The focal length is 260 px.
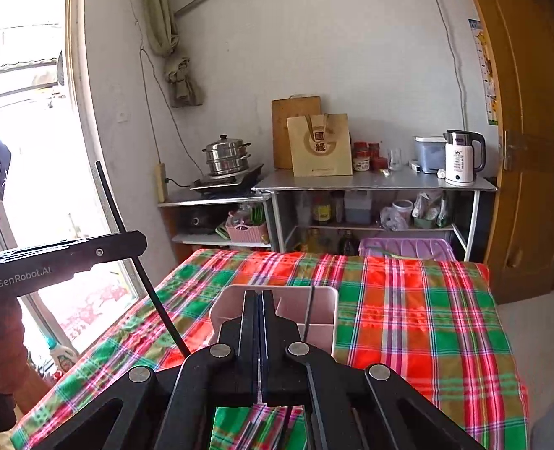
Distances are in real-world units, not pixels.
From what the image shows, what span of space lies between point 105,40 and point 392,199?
6.393 feet

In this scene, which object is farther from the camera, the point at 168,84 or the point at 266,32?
the point at 168,84

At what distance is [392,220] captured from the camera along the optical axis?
54.66 inches

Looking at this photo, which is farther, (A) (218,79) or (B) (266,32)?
(A) (218,79)

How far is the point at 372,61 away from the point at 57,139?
9.984 ft

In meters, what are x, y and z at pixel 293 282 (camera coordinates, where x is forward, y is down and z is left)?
(0.552, 0.124, -0.037)

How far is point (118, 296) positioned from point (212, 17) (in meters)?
2.17

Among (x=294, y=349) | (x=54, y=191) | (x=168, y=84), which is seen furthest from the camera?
(x=54, y=191)

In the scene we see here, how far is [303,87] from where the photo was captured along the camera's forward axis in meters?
1.41

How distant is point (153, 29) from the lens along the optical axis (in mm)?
1174

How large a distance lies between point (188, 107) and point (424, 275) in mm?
1763

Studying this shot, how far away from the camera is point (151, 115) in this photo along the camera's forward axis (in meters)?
1.35

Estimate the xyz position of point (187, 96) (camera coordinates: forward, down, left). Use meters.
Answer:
(1.535, -0.886, 0.594)

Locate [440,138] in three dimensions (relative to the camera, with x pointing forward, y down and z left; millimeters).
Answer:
(1065, -441, -838)

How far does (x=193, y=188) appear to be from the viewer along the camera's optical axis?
1.37m

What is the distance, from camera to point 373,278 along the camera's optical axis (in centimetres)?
51.5

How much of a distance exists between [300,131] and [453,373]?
1.21m

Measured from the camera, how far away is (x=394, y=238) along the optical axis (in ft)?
4.59

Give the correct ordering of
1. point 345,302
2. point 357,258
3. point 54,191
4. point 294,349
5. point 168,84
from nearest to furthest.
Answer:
point 294,349, point 345,302, point 357,258, point 168,84, point 54,191

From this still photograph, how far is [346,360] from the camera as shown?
34.4 cm

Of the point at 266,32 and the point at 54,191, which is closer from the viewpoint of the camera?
the point at 266,32

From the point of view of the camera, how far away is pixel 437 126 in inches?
48.10

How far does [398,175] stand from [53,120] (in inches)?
134.80
